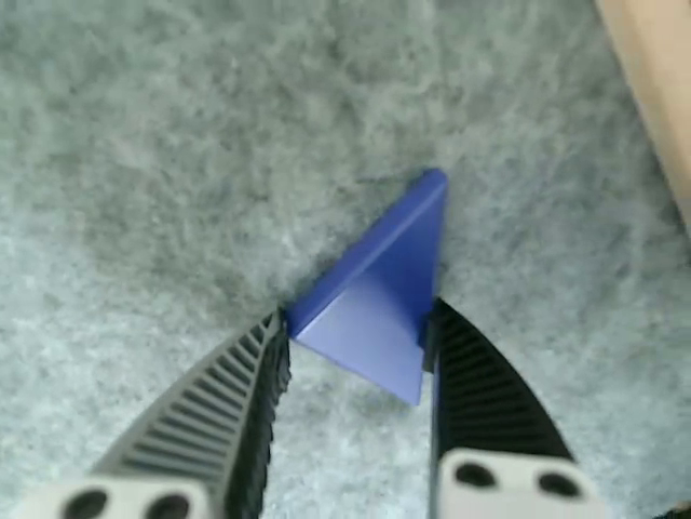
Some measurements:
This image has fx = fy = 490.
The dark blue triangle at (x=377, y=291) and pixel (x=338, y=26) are 6.0 cm apart.
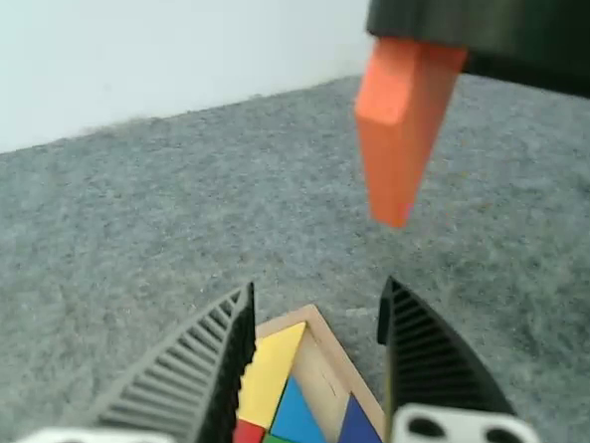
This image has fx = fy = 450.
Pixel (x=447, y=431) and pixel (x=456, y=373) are 1.5 cm apart.
